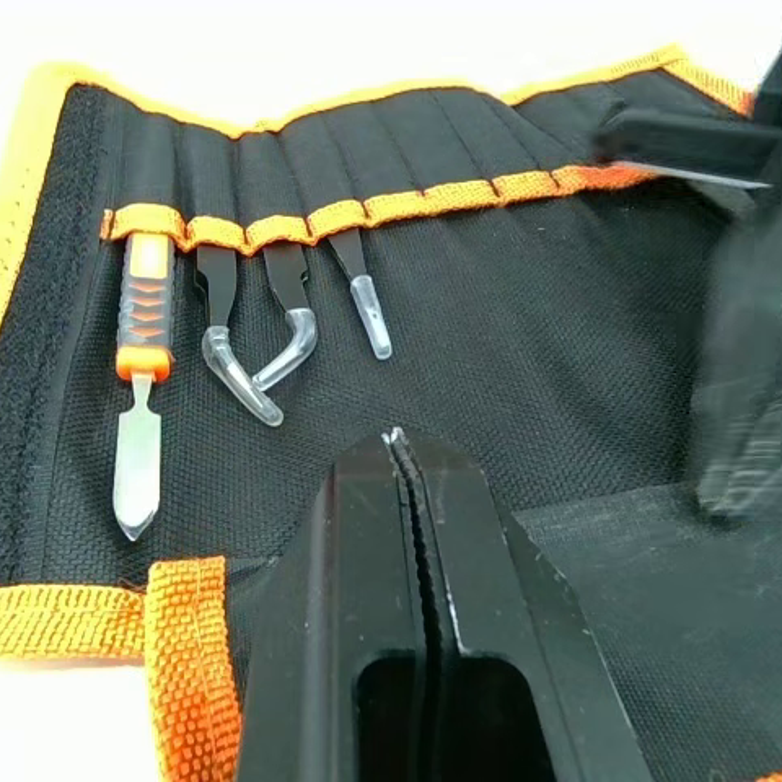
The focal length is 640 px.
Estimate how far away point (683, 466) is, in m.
0.11
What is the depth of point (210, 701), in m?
0.08
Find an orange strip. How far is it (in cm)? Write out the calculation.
Pixel: (194, 701)
Endpoints: (148, 676), (231, 667)
Size in pixels = sqrt((231 - 148)**2 + (676 - 667)**2) = 83 px
Physical size ~ 1.0 cm
Distance from the camera = focal length * physical size / size in pixels = 640 * 1.0 / 83 = 7.7 cm
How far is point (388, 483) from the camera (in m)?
0.08
